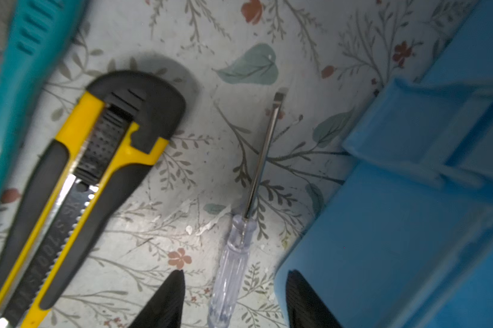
If the image were rotated 180 degrees, which side would the blue handle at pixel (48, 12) be on, left or right? right
The blue handle would fall on which page of a book spread, left or right, if the image is printed as-is? left
